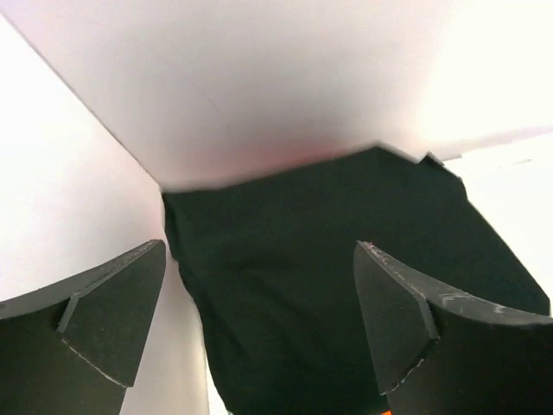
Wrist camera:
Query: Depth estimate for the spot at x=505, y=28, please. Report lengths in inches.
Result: The camera is 10.7 inches from the spot at x=505, y=28.
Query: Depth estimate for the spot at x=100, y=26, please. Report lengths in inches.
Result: The camera is 8.7 inches from the spot at x=100, y=26.
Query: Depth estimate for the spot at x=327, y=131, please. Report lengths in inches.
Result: The camera is 13.8 inches from the spot at x=327, y=131.
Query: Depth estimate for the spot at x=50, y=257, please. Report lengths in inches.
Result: The camera is 8.0 inches from the spot at x=50, y=257.
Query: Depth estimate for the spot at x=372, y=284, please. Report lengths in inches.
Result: The camera is 4.8 inches from the spot at x=372, y=284.
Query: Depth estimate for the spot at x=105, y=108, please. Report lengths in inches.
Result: The camera is 11.0 inches from the spot at x=105, y=108.
